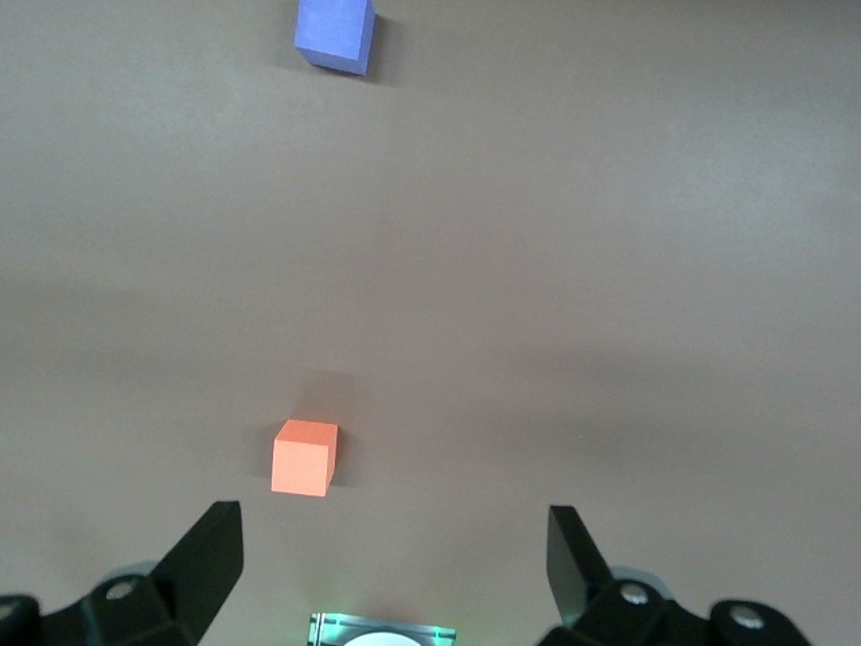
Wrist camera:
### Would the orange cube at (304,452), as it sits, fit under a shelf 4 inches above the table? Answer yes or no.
Yes

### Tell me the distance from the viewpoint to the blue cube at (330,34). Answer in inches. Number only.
18

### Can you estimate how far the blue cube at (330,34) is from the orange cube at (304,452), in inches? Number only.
16

